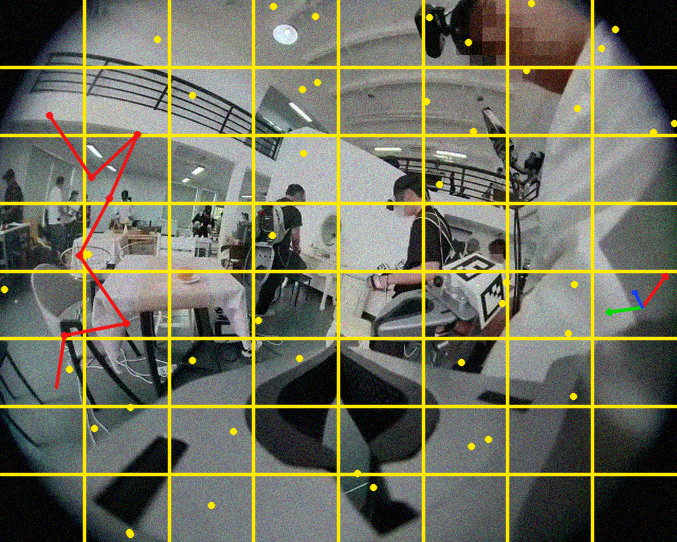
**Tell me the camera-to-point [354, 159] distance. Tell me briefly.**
About 265 centimetres.

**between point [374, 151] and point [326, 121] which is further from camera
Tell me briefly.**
Point [374, 151] is more distant.

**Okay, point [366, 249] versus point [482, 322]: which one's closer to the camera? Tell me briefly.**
Point [482, 322] is nearer.

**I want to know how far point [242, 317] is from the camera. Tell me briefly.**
Looks like 77 centimetres.

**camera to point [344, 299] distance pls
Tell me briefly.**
211 centimetres or so.

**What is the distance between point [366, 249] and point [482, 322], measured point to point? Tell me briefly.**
Around 246 centimetres, point to point.

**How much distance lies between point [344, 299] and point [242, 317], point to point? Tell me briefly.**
My estimate is 147 centimetres.

